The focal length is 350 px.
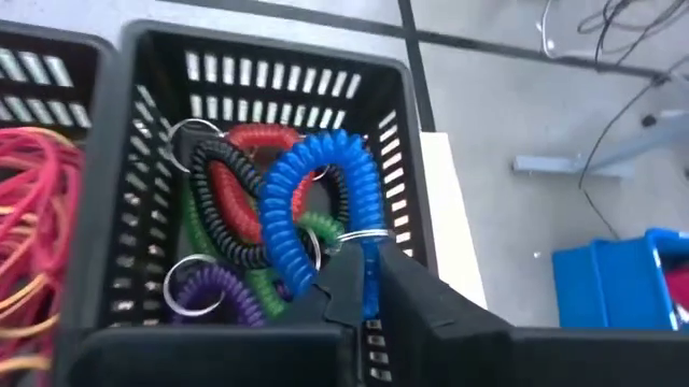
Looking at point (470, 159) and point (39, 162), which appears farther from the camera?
point (470, 159)

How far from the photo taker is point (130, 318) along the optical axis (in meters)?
0.115

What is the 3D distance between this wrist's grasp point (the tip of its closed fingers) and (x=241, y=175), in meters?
0.063

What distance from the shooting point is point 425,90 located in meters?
1.515

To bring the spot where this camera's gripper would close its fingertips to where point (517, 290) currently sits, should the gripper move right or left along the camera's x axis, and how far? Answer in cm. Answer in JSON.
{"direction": "right", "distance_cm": 67.5}

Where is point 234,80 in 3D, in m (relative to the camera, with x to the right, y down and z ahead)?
(-0.045, -0.049, 0.147)

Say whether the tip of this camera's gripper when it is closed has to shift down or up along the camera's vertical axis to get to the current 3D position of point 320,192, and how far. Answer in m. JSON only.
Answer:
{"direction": "up", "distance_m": 0.020}

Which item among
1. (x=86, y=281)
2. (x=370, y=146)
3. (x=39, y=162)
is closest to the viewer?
(x=86, y=281)

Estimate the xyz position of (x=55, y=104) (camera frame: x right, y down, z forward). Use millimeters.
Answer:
(-113, -36, 136)

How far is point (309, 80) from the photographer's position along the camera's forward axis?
0.502ft

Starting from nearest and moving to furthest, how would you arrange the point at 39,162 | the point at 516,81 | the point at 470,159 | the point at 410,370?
the point at 410,370 → the point at 39,162 → the point at 470,159 → the point at 516,81

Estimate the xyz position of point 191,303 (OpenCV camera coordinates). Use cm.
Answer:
(-6.0, 4.3, 13.9)

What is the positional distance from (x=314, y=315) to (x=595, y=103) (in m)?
2.314

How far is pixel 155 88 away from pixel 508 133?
169.4 cm

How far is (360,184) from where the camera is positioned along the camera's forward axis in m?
0.120

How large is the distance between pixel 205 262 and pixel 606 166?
6.630 feet

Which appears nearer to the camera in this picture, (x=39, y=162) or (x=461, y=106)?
(x=39, y=162)

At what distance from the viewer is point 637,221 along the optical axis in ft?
5.545

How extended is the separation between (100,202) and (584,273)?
1.684 metres

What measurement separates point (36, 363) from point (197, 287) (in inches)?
2.18

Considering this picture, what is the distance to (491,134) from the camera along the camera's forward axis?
155.0cm

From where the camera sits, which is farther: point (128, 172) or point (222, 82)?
point (222, 82)

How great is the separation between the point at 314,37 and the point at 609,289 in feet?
5.040

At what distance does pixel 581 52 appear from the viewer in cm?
199.2

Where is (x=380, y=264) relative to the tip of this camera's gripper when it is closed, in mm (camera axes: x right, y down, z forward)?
(0, 0, -18)

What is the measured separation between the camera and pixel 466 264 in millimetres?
361

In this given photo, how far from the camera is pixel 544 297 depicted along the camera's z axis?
1378 millimetres
